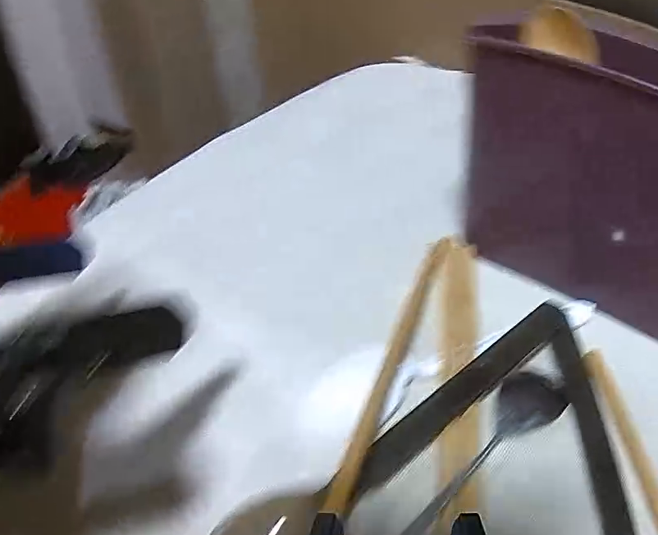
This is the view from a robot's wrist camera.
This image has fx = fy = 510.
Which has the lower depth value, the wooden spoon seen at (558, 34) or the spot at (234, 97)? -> The wooden spoon seen at (558, 34) is the nearer one.
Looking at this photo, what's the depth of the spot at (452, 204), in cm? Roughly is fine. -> Maybe 26 cm.
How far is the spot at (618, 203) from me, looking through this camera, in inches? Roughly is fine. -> Roughly 7 in from the viewpoint.
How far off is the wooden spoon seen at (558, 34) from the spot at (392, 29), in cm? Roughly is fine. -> About 26 cm apart.
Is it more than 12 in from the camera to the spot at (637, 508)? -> no
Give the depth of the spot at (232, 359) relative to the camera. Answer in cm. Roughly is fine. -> Looks like 20 cm.
